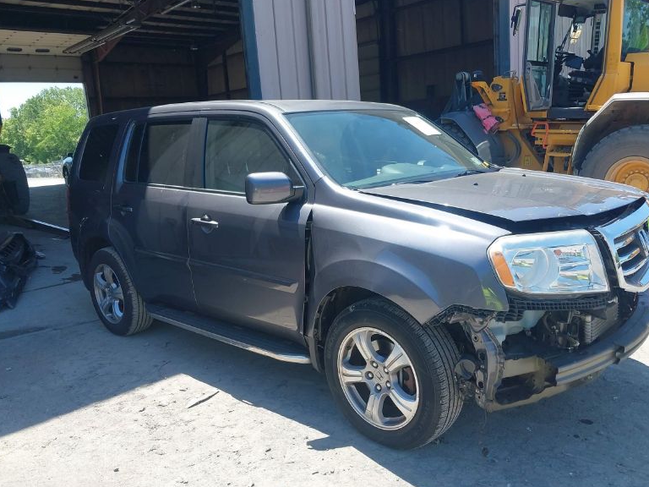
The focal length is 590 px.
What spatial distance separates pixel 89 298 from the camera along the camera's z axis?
6460 millimetres

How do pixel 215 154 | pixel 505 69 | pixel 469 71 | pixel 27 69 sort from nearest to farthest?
pixel 215 154, pixel 505 69, pixel 469 71, pixel 27 69

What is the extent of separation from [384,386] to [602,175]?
573cm

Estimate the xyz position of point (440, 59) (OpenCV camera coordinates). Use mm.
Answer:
(3505, -5542, 17766)

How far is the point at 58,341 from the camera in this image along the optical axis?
16.9 ft

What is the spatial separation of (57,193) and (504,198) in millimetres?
18408

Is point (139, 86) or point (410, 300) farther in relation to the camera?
point (139, 86)

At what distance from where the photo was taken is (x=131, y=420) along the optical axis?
364cm

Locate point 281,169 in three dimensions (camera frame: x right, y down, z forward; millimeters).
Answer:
(-259, -449, 3595)

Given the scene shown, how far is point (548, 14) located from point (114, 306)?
23.0 feet

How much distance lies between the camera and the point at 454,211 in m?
2.87

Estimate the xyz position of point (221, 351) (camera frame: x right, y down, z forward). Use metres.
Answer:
(-0.80, 0.84, 4.62)

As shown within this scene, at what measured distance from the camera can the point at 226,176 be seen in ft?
12.9

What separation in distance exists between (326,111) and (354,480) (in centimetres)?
232

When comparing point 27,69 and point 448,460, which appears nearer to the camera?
point 448,460

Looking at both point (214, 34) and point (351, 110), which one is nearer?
point (351, 110)

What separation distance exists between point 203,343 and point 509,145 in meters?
6.60

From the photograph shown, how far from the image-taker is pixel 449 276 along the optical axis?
267cm

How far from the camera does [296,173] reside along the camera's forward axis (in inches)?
137

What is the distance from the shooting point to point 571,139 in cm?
852

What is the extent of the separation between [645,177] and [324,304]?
570cm

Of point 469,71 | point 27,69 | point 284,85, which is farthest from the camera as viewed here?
point 27,69

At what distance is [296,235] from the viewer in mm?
3365
